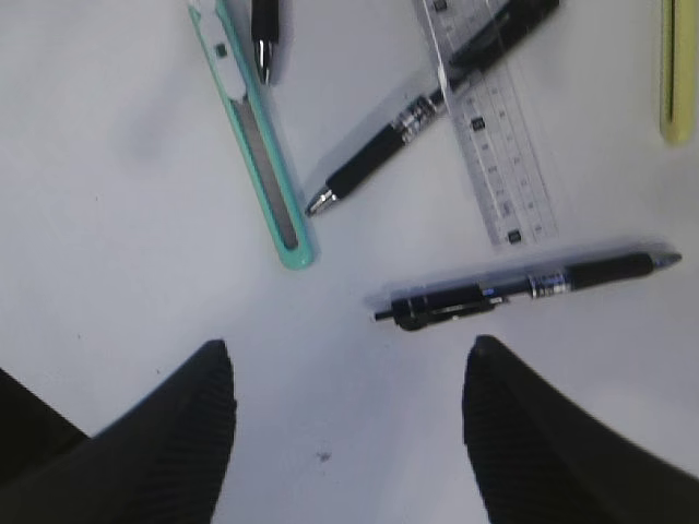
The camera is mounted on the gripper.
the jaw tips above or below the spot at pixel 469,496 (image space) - Above.
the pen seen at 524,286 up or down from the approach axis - Down.
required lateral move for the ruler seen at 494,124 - Right.
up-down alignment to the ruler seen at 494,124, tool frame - Up: 2.2 centimeters.
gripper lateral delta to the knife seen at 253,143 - Left: 3.8 centimeters.
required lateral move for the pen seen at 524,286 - Right.
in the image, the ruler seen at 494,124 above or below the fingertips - Above.
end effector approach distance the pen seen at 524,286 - 12.0 centimeters.
